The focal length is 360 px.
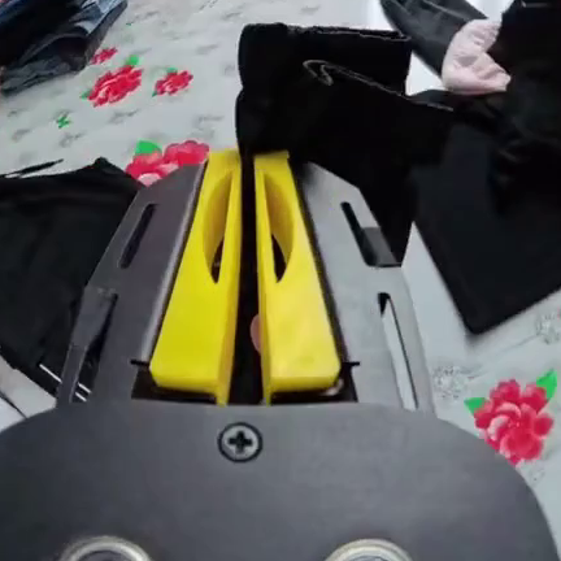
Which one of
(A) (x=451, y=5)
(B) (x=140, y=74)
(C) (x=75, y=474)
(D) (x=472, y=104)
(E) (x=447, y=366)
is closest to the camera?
(C) (x=75, y=474)

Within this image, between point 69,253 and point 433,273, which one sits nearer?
point 433,273

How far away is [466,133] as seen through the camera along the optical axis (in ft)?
1.397

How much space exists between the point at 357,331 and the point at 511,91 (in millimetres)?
496

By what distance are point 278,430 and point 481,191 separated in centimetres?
43.0

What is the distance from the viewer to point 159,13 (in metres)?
0.760

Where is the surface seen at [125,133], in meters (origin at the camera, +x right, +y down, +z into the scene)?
(-0.277, -0.252, 0.568)

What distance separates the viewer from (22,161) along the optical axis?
0.602m

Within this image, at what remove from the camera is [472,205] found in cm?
39.1

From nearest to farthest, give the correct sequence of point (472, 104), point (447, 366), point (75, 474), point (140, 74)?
point (75, 474), point (447, 366), point (472, 104), point (140, 74)

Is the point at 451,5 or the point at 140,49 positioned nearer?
the point at 451,5

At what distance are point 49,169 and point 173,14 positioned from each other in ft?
1.781

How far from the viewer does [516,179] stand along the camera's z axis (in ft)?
1.219

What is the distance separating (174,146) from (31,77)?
2.115 ft

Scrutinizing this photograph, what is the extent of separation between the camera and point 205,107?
55.1 cm

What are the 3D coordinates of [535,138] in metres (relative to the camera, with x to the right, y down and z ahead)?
(0.309, -0.139, 0.356)

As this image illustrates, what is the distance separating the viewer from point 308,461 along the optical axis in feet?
0.178

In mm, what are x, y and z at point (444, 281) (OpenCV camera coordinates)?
(170, 8, 370)

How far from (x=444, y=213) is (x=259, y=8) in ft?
2.086

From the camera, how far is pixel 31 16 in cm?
60.4

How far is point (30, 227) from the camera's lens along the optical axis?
48.7 cm

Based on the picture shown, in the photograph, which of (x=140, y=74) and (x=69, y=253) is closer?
(x=69, y=253)

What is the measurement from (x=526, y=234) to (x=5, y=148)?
976mm
